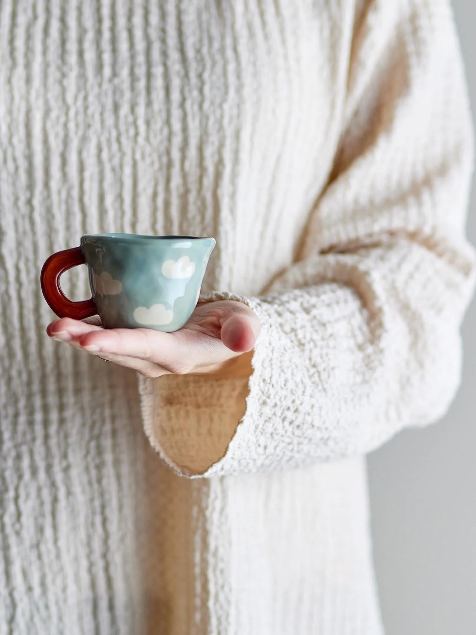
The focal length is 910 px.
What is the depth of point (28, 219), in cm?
80.9
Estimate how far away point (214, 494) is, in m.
0.813
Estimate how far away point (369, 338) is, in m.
0.817
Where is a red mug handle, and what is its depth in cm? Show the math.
Pixel: (55, 287)
Endpoints: (56, 252), (73, 318)
Apparent size = sqrt((73 - 56)**2 + (318 - 252)**2) = 68 px
Actual size ~ 4.7 cm
Distance from the camera = focal length * actual size / apparent size = 910 * 4.7 / 68 = 62.9 cm
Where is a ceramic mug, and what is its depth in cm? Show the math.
Pixel: (132, 279)
Endpoints: (42, 284), (203, 275)
Apparent size = sqrt((203 - 42)**2 + (284 - 275)**2) = 161 px
Actual size ~ 10.8 cm
Distance from the camera = focal length * actual size / apparent size = 910 * 10.8 / 161 = 61.0 cm
